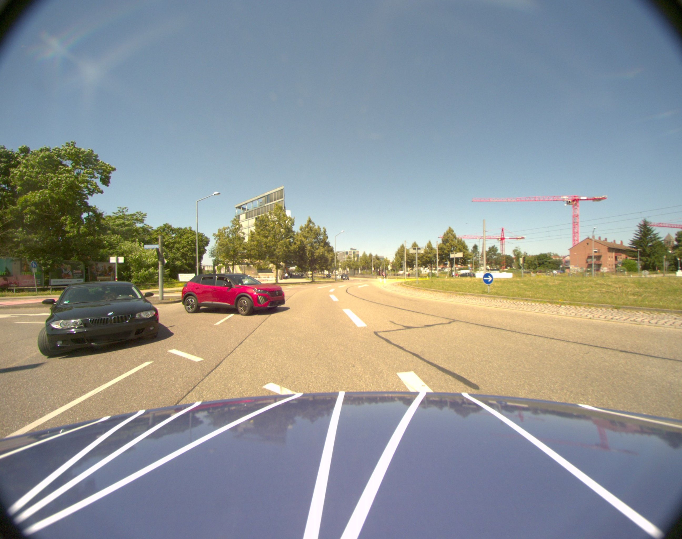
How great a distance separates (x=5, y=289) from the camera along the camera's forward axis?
2121 centimetres

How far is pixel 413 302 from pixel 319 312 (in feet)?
16.0

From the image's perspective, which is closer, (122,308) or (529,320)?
(122,308)

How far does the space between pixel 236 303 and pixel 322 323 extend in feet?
11.0

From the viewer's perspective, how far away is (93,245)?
28.3 m

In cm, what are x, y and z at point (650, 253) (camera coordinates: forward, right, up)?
(7993, 10269, 627)

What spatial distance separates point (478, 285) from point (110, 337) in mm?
18748

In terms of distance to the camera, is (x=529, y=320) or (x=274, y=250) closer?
(x=529, y=320)

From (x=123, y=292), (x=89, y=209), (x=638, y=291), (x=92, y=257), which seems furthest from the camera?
(x=92, y=257)

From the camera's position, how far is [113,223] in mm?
42653

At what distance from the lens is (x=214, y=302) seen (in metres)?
8.86

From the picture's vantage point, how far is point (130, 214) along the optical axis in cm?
5074

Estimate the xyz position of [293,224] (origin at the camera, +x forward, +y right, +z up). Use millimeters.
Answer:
(39651, -8039, 7828)

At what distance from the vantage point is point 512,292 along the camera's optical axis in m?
12.5

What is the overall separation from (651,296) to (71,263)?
45.8 metres

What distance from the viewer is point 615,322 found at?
21.3 feet

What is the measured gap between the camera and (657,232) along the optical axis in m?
79.0

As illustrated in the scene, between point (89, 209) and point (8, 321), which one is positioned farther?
point (89, 209)

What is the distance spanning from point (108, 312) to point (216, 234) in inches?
1066

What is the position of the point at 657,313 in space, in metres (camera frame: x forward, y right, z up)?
(6.80, 8.94, -1.19)

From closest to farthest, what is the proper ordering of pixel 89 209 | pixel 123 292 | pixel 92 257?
pixel 123 292 → pixel 89 209 → pixel 92 257

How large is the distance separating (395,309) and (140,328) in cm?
794

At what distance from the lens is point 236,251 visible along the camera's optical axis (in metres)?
30.7
